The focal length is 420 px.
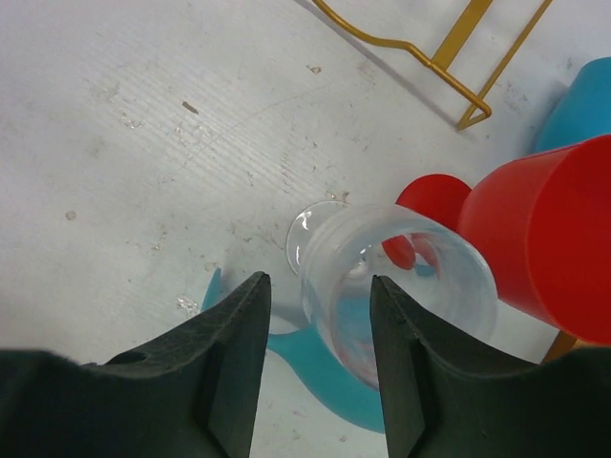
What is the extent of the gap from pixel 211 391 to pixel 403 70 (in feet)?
0.96

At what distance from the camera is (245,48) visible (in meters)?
0.29

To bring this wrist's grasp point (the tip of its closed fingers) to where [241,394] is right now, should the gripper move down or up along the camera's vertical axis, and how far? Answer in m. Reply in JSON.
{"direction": "down", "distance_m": 0.019}

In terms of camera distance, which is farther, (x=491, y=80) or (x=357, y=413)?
(x=491, y=80)

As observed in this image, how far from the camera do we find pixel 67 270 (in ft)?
0.96

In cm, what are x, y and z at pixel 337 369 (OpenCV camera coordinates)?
(2.0, 8.6, 25.3)

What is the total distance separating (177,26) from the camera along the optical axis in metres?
0.29

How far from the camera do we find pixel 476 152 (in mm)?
318

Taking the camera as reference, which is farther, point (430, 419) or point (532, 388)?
point (430, 419)

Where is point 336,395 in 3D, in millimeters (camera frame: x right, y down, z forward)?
(20, 106, 261)

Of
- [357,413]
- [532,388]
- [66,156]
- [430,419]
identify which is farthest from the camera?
[66,156]

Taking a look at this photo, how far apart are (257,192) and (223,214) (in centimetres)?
2.9

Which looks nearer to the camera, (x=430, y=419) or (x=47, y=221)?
(x=430, y=419)

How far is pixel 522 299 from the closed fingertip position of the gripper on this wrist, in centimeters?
8.6

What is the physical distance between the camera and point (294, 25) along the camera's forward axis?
11.62 inches

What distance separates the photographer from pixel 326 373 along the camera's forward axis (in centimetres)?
25.8

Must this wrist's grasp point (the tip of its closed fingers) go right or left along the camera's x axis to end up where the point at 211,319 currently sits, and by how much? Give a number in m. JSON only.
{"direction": "left", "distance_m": 0.027}

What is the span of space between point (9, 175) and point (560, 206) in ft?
1.06

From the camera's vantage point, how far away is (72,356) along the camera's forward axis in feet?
0.98

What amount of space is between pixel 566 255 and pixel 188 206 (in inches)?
9.24

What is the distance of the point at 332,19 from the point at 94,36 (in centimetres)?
16.2

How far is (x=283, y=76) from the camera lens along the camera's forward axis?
0.976 ft

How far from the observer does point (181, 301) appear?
0.30 meters

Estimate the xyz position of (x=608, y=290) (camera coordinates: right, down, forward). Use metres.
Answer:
(0.121, 0.025, 0.158)

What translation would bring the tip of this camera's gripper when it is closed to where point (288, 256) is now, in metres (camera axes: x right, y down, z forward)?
(-0.017, 0.002, 0.159)

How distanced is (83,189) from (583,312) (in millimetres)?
299

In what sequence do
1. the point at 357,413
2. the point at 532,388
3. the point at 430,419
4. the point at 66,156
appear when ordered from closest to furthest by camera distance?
the point at 532,388 → the point at 430,419 → the point at 357,413 → the point at 66,156
